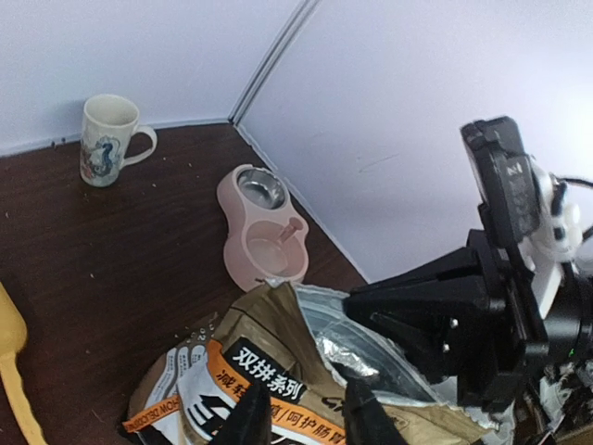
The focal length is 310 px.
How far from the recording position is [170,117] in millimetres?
681

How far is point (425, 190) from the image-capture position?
65.1 centimetres

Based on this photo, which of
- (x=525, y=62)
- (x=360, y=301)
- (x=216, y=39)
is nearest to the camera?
(x=360, y=301)

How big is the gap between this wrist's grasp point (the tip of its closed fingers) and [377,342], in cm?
8.8

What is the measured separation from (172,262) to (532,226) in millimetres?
479

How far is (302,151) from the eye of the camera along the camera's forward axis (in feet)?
2.602

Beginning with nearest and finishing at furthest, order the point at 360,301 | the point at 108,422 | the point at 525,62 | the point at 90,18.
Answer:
the point at 360,301 < the point at 108,422 < the point at 90,18 < the point at 525,62

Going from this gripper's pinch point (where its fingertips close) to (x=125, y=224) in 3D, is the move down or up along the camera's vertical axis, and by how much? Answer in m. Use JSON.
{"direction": "up", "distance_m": 0.064}

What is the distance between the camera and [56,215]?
1.260ft

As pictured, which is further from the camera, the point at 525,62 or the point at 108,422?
the point at 525,62

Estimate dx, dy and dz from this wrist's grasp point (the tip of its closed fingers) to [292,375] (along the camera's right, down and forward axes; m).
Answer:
(-0.008, 0.023, 0.060)

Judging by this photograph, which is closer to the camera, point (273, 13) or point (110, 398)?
point (110, 398)

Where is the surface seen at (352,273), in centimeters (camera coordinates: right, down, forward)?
(11.3, 9.7, 72.4)

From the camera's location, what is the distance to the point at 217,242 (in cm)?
55.2

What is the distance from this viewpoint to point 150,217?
496 mm

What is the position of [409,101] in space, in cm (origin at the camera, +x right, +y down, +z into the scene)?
(22.7, -28.2, 60.9)

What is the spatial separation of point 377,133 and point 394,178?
0.109 m

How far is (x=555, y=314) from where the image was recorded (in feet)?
0.410

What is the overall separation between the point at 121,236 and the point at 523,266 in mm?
509

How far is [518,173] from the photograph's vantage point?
10.1 cm

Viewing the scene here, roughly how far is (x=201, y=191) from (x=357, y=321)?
20.08 inches

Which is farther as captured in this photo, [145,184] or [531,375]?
[145,184]

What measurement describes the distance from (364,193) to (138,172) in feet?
1.658

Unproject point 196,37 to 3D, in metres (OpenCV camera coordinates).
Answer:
(-0.225, -0.406, 0.539)

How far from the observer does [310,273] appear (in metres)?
0.643

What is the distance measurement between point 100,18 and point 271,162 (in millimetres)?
581

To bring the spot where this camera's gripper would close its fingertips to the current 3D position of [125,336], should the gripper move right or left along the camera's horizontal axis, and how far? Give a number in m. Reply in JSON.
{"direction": "left", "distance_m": 0.242}
